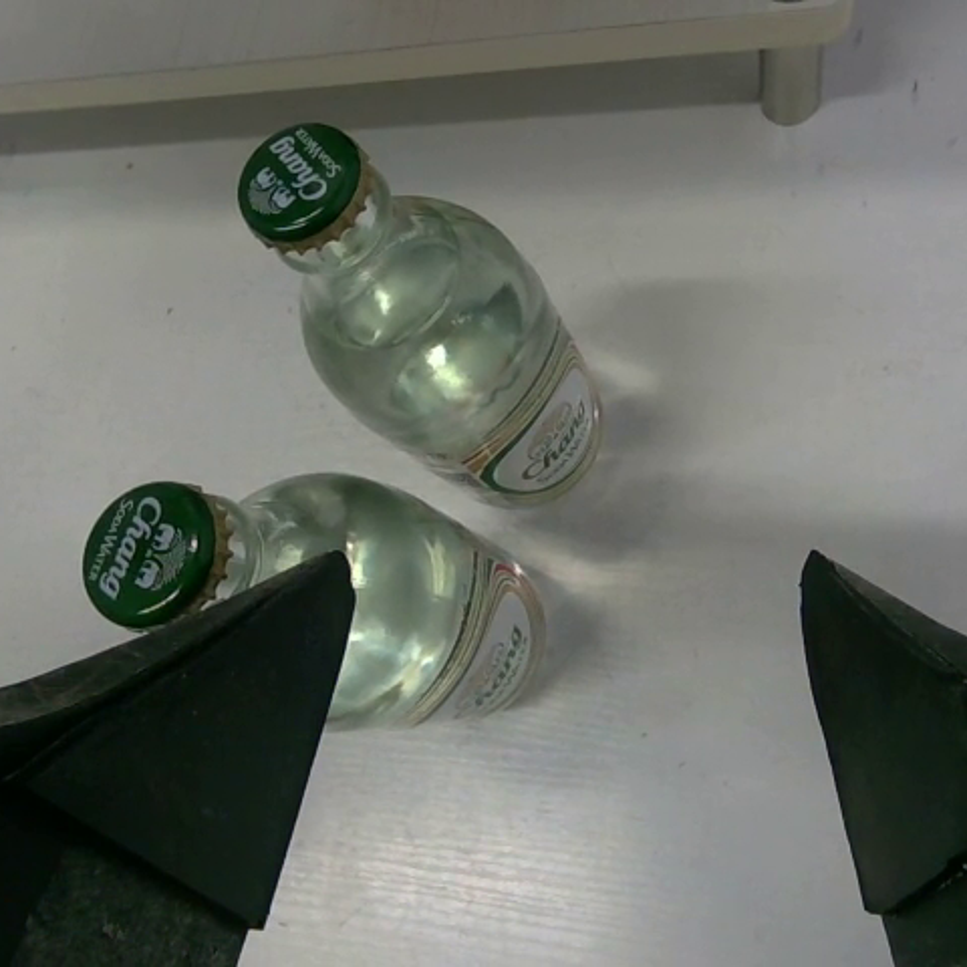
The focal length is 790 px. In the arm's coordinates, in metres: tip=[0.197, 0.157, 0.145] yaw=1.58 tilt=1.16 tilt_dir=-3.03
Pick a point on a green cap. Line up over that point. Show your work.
Green cap: pixel (156, 553)
Spot straight below the gripper: (681, 637)
Gap right in the image ≈ -0.068 m
Gap up in the image ≈ 0.002 m
Image right, in the arm's axes = (cos(yaw), sin(yaw)) = (cos(1.58), sin(1.58)) = (-0.009, 1.000)
Image up, in the arm's axes = (-sin(yaw), cos(yaw)) = (-1.000, -0.009)
Move = gap right × image right + gap up × image up = -0.068 × (-0.009, 1.000) + 0.002 × (-1.000, -0.009) = (-0.001, -0.068) m
Target = tip + move = (0.197, 0.157) + (-0.001, -0.068) = (0.196, 0.089) m
Distance to move = √((-0.001)² + (-0.068)²) = 0.068 m
Lined up to begin with (within 0.02 m)? 0.068 ≥ 0.02, so no
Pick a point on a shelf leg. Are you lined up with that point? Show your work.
Shelf leg: pixel (792, 69)
Spot straight below the gripper: (681, 637)
Gap right in the image ≈ 0.052 m
Gap up in the image ≈ 0.211 m
Image right, in the arm's axes = (cos(yaw), sin(yaw)) = (cos(1.58), sin(1.58)) = (-0.009, 1.000)
Image up, in the arm's axes = (-sin(yaw), cos(yaw)) = (-1.000, -0.009)
Move = gap right × image right + gap up × image up = 0.052 × (-0.009, 1.000) + 0.211 × (-1.000, -0.009) = (-0.211, 0.050) m
Target = tip + move = (0.197, 0.157) + (-0.211, 0.050) = (-0.014, 0.207) m
Distance to move = √((-0.211)² + 0.050²) = 0.217 m
Lined up (within 0.02 m)? 0.217 ≥ 0.02, so no
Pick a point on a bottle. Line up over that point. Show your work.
Bottle: pixel (438, 337)
Spot straight below the gripper: (681, 637)
Gap right in the image ≈ -0.037 m
Gap up in the image ≈ 0.060 m
Image right, in the arm's axes = (cos(yaw), sin(yaw)) = (cos(1.58), sin(1.58)) = (-0.009, 1.000)
Image up, in the arm's axes = (-sin(yaw), cos(yaw)) = (-1.000, -0.009)
Move = gap right × image right + gap up × image up = -0.037 × (-0.009, 1.000) + 0.060 × (-1.000, -0.009) = (-0.060, -0.038) m
Target = tip + move = (0.197, 0.157) + (-0.060, -0.038) = (0.137, 0.119) m
Distance to move = √((-0.060)² + (-0.038)²) = 0.071 m
Lined up to begin with (within 0.02 m)? 0.071 ≥ 0.02, so no
